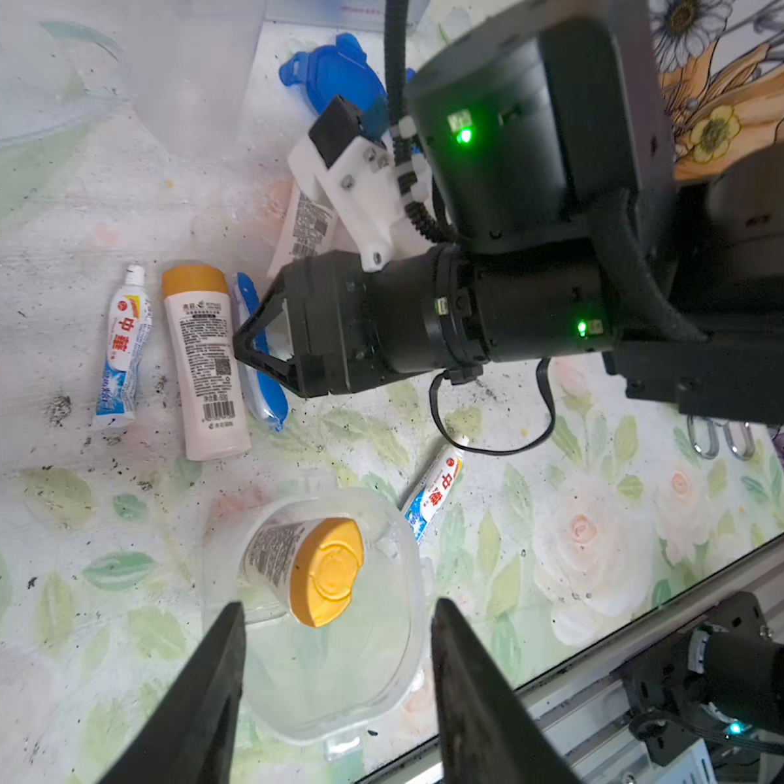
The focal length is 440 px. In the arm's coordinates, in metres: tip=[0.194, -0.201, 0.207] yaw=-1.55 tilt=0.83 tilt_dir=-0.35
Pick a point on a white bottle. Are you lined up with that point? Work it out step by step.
White bottle: at (315, 571)
Spot straight below the gripper: (227, 557)
Error right in the image ≈ 0.019 m
Error up in the image ≈ 0.003 m
Image right, in the arm's axes = (cos(yaw), sin(yaw)) = (cos(-1.55), sin(-1.55)) = (0.021, -1.000)
Image up, in the arm's axes = (-sin(yaw), cos(yaw)) = (1.000, 0.021)
Move = error right × image right + error up × image up = 0.019 × (0.021, -1.000) + 0.003 × (1.000, 0.021) = (0.003, -0.019) m
New position = tip + move = (0.194, -0.201) + (0.003, -0.019) = (0.197, -0.220) m
Length of the move = √(0.003² + (-0.019)²) = 0.019 m
Lined up (within 0.02 m)? 0.019 < 0.02, so yes
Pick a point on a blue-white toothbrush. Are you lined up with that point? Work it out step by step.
Blue-white toothbrush: at (270, 402)
Spot straight below the gripper: (227, 557)
Error right in the image ≈ 0.019 m
Error up in the image ≈ 0.092 m
Image right, in the arm's axes = (cos(yaw), sin(yaw)) = (cos(-1.55), sin(-1.55)) = (0.021, -1.000)
Image up, in the arm's axes = (-sin(yaw), cos(yaw)) = (1.000, 0.021)
Move = error right × image right + error up × image up = 0.019 × (0.021, -1.000) + 0.092 × (1.000, 0.021) = (0.092, -0.017) m
New position = tip + move = (0.194, -0.201) + (0.092, -0.017) = (0.286, -0.218) m
Length of the move = √(0.092² + (-0.017)²) = 0.094 m
Lined up (within 0.02 m)? 0.094 ≥ 0.02, so no
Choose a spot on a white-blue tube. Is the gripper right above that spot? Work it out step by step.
White-blue tube: at (436, 492)
Spot straight below the gripper: (227, 557)
Error right in the image ≈ 0.146 m
Error up in the image ≈ 0.039 m
Image right, in the arm's axes = (cos(yaw), sin(yaw)) = (cos(-1.55), sin(-1.55)) = (0.021, -1.000)
Image up, in the arm's axes = (-sin(yaw), cos(yaw)) = (1.000, 0.021)
Move = error right × image right + error up × image up = 0.146 × (0.021, -1.000) + 0.039 × (1.000, 0.021) = (0.042, -0.145) m
New position = tip + move = (0.194, -0.201) + (0.042, -0.145) = (0.236, -0.346) m
Length of the move = √(0.042² + (-0.145)²) = 0.151 m
Lined up (within 0.02 m)? 0.151 ≥ 0.02, so no
